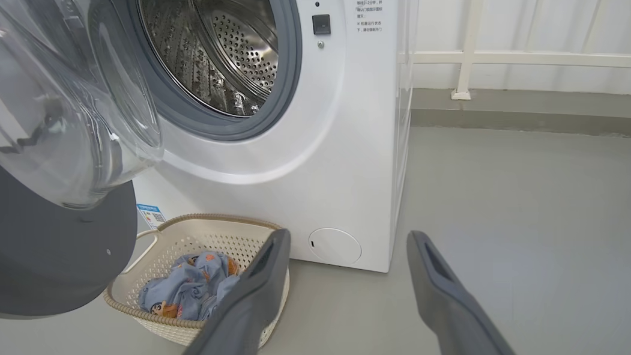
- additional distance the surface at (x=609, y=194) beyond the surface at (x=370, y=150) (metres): 0.262
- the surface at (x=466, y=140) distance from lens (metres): 1.005
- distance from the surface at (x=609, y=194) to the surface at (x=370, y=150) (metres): 0.722
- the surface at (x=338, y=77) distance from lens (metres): 0.390
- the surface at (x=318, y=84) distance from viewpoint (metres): 0.408
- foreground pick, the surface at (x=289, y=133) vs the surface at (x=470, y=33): surface at (x=289, y=133)
